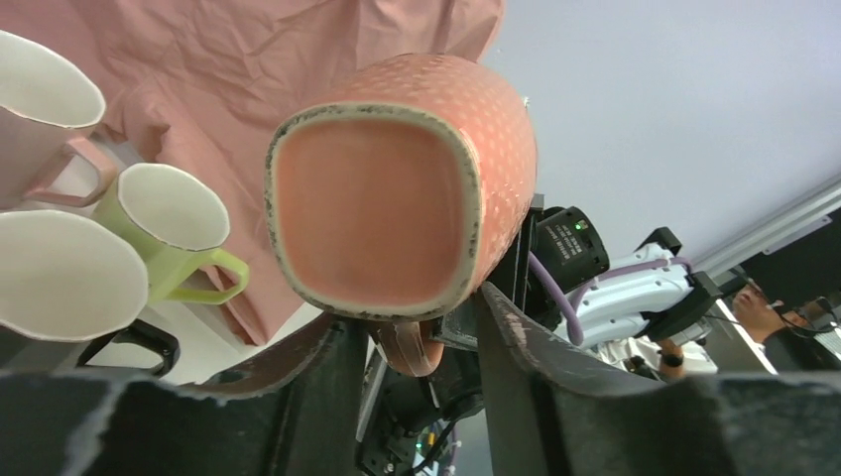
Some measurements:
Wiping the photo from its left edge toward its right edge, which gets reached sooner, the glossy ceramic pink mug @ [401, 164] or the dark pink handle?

The dark pink handle

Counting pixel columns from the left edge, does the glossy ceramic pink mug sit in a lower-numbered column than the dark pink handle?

No

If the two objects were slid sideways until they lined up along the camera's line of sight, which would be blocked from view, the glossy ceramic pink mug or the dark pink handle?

The dark pink handle

